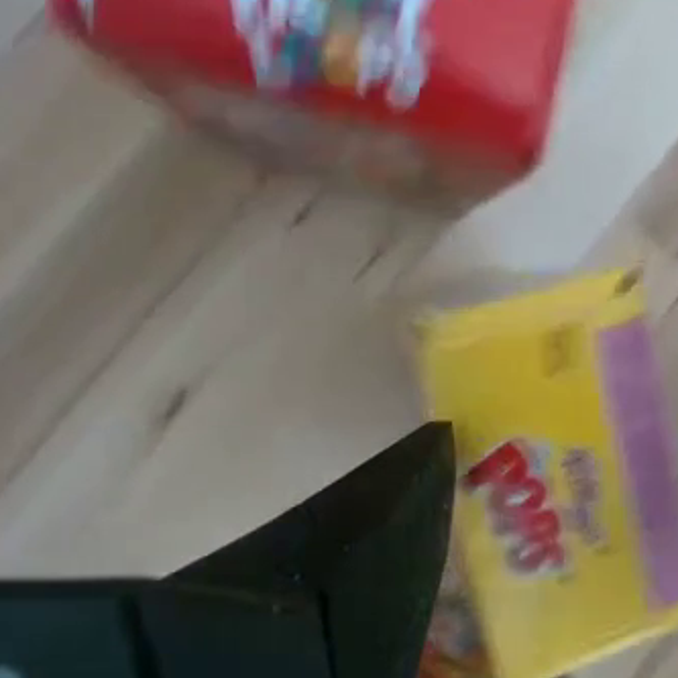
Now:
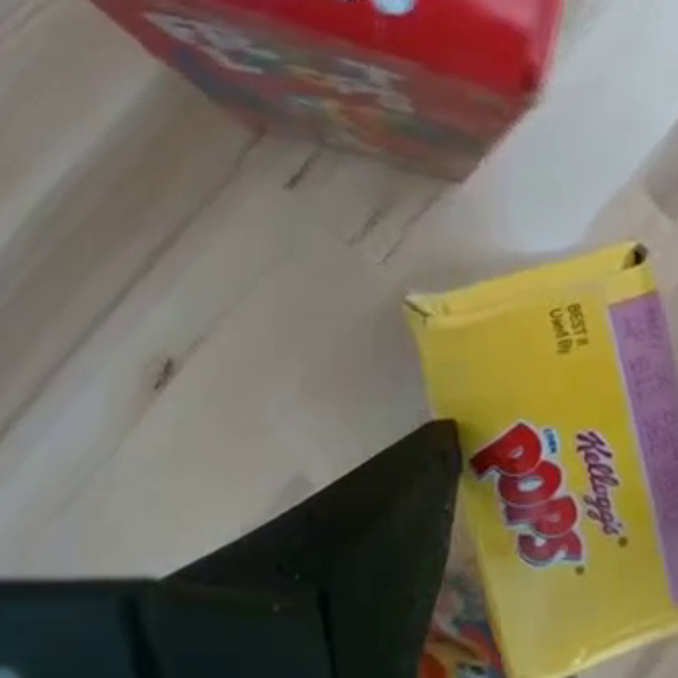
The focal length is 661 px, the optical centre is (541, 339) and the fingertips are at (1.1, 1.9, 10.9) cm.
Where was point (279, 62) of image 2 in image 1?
[296, 129]
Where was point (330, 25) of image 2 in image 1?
[348, 108]
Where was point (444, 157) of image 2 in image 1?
[445, 200]
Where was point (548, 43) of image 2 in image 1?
[547, 119]
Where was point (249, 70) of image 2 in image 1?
[265, 134]
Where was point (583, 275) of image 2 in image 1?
[574, 302]
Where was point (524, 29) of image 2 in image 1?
[525, 109]
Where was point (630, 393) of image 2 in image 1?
[615, 414]
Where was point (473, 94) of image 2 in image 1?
[477, 161]
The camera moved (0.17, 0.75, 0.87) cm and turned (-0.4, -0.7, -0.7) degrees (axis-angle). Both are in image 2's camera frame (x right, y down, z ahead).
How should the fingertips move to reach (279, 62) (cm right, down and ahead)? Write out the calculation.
Same point in image 1: (296, 129)
Lens distortion: small
Without the rotation = (296, 129) rotated by (0.4, 0.7, 0.7) degrees = (307, 122)
Shift in y = 122 - 62 = 60 px
Pixels from centre = 122 - 339 = -217 px
Depth = (focal length × move down - pixels from centre × move ahead) / shift = (661 × 0.75 - (-217) × 0.87) / 60 = (495.75 - (-188.79)) / 60 = 684.54 / 60 = 11.4 cm
Right of the camera = (x - centre x) × depth / focal length = (279 - 541) × 11.4 / 661 = -4.5 cm
Down from the camera = (y - centre y) × depth / focal length = (62 - 339) × 11.4 / 661 = -4.8 cm
Offset = (right, down, depth) - fingertips = (-4.5, -4.8, 11.4) - (1.1, 1.9, 10.9) = (-5.6, -6.7, 0.5) cm
Would the fingertips close on that exact spot? no
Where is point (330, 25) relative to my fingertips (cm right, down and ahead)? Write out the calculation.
Same point in image 1: (348, 108)
Lens distortion: small
Without the rotation = (348, 108) rotated by (0.4, 0.7, 0.7) degrees = (359, 101)
Shift in y = 101 - 25 = 76 px
Pixels from centre = 101 - 339 = -238 px
Depth = (focal length × move down - pixels from centre × move ahead) / shift = (661 × 0.75 - (-238) × 0.87) / 76 = (495.75 - (-207.06)) / 76 = 702.81 / 76 = 9.2 cm
Right of the camera = (x - centre x) × depth / focal length = (330 - 541) × 9.2 / 661 = -2.9 cm
Down from the camera = (y - centre y) × depth / focal length = (25 - 339) × 9.2 / 661 = -4.4 cm
Offset = (right, down, depth) - fingertips = (-2.9, -4.4, 9.2) - (1.1, 1.9, 10.9) = (-4.0, -6.3, -1.7) cm
Would the fingertips close on that exact spot? no
